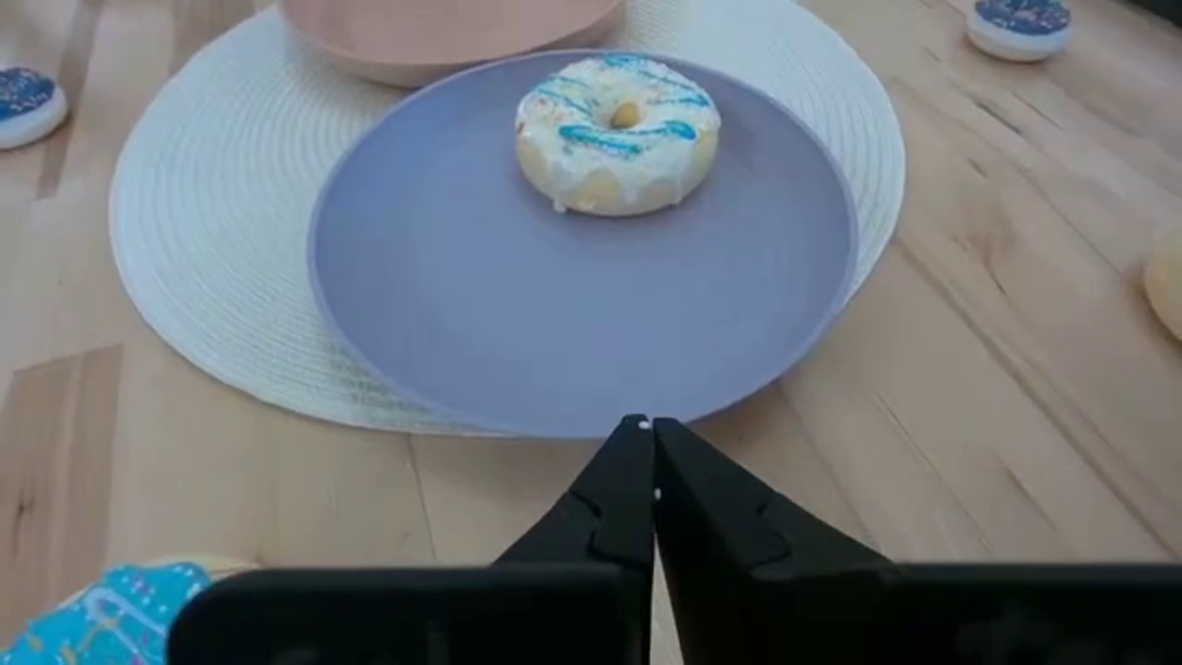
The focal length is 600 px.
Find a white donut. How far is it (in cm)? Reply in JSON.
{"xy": [617, 119], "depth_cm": 24.3}
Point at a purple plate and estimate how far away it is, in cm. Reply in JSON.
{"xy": [547, 322], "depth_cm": 21.1}
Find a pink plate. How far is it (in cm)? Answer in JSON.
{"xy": [399, 43], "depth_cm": 32.2}
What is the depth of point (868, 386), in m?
0.20
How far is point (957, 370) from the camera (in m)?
0.20
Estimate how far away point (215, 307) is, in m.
0.22
